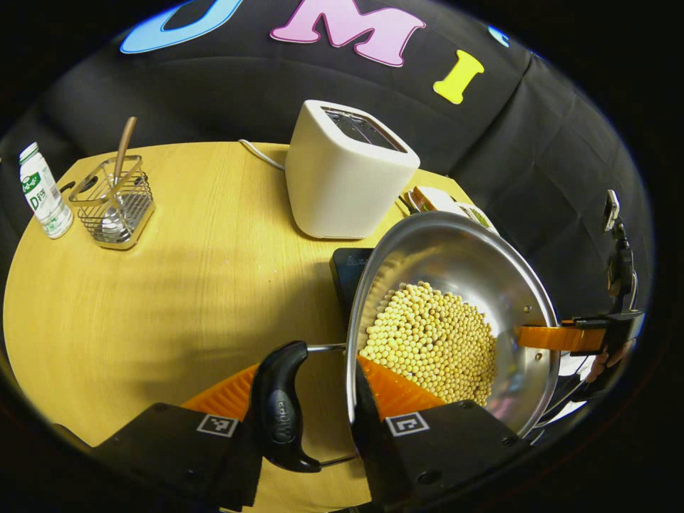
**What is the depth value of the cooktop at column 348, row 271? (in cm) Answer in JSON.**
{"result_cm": 25.1}

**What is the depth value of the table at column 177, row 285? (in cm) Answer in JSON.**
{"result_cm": 21.3}

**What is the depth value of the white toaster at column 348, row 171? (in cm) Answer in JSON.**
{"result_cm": 22.9}

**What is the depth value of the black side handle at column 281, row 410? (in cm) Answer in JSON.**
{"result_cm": 7.8}

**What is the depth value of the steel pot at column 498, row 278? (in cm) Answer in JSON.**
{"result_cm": 22.9}

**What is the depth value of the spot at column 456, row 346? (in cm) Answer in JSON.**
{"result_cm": 19.7}

